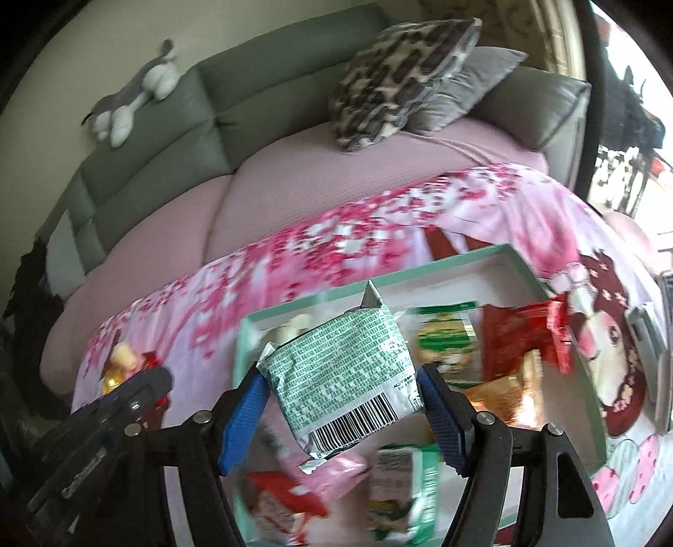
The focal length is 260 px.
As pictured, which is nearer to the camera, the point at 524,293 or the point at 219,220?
the point at 524,293

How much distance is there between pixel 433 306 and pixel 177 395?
0.31 meters

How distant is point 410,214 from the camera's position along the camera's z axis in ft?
1.07

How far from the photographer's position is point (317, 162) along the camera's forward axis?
485 millimetres

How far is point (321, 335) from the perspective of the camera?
4.18 inches

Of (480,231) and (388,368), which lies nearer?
(388,368)

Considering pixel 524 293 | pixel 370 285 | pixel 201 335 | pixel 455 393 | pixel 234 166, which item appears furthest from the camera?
pixel 234 166

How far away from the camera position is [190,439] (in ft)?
0.20

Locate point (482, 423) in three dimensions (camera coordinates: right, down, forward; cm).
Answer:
(4.6, 4.1, 6.8)

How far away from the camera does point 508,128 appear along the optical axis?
1.327 feet

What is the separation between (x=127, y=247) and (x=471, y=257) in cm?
100.6

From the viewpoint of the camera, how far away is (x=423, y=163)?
0.40m

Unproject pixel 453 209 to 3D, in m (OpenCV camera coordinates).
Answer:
(0.150, -0.117, 0.311)

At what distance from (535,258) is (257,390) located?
29.5 cm

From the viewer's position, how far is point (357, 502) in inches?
6.03

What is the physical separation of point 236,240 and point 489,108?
0.64m

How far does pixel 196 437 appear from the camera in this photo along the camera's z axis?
0.06 m
